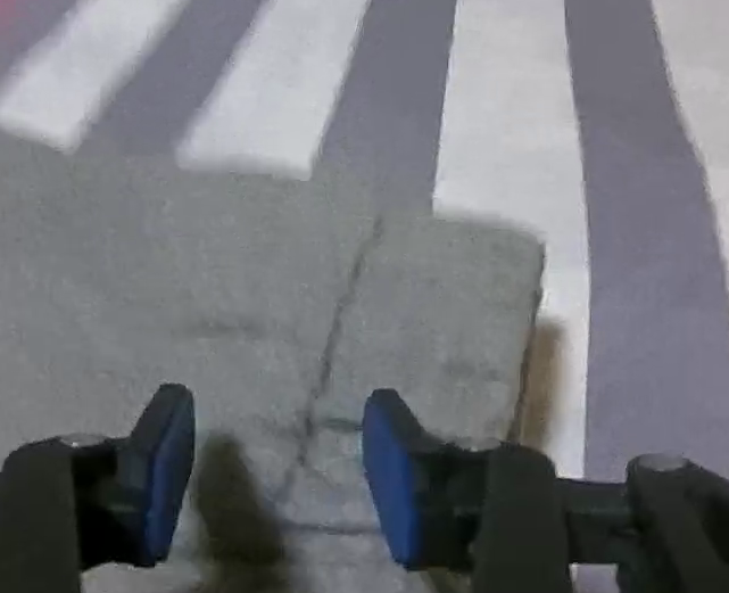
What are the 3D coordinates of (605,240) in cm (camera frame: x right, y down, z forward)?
(8.5, -1.8, 28.7)

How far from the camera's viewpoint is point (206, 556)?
0.157 meters

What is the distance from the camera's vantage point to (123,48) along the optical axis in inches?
15.52

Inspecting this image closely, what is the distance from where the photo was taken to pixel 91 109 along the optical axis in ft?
1.161

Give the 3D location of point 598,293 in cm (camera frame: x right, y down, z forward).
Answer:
(7.7, 0.0, 27.0)

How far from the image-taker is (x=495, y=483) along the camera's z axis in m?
0.093

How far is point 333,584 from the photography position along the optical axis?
0.151 metres

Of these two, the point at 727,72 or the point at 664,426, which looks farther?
the point at 727,72

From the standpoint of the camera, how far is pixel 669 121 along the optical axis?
341 millimetres

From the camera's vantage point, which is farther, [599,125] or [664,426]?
[599,125]

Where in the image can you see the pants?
(29,255)

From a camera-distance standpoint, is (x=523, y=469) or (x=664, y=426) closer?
(x=523, y=469)

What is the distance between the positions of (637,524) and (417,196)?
0.227 metres

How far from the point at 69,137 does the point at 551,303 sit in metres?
0.209

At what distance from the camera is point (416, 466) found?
4.18 inches

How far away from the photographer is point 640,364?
0.813 feet

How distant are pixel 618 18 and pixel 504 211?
7.00 inches

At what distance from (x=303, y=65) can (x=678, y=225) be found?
185 mm
